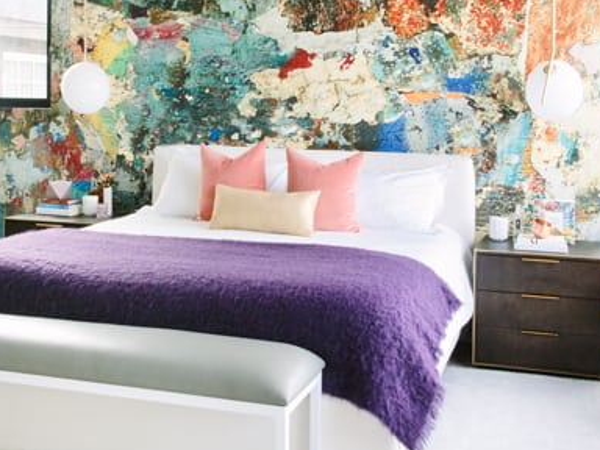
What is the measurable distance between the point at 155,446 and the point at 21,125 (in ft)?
10.4

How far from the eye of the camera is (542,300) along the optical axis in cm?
398

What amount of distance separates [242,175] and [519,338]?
1606 millimetres

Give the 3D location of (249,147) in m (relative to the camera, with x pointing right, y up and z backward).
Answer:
(-0.29, 0.44, -4.84)

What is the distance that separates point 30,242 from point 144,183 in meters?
1.61

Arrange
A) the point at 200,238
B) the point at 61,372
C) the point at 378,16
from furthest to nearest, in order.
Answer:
1. the point at 378,16
2. the point at 200,238
3. the point at 61,372

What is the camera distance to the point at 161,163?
4.95 m

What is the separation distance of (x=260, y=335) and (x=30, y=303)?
34.6 inches

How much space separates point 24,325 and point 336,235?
1704 millimetres

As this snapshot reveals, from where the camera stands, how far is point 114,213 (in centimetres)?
523

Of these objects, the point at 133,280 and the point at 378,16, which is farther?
the point at 378,16

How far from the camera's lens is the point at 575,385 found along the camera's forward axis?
3860 millimetres

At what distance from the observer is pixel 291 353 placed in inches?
98.8

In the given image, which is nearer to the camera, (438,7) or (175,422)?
(175,422)

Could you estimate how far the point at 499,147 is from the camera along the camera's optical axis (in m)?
4.46

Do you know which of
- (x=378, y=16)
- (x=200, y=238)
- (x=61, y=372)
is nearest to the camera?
(x=61, y=372)

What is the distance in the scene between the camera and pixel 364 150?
4682 millimetres

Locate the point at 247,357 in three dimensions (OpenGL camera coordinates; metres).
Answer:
(-0.15, -0.37, -2.45)

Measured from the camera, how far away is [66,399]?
9.71 feet

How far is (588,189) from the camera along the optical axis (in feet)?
14.3

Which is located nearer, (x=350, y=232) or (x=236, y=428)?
(x=236, y=428)

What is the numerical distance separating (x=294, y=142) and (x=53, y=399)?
89.9 inches

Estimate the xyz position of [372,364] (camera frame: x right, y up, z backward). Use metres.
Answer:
(0.22, -0.42, -2.62)
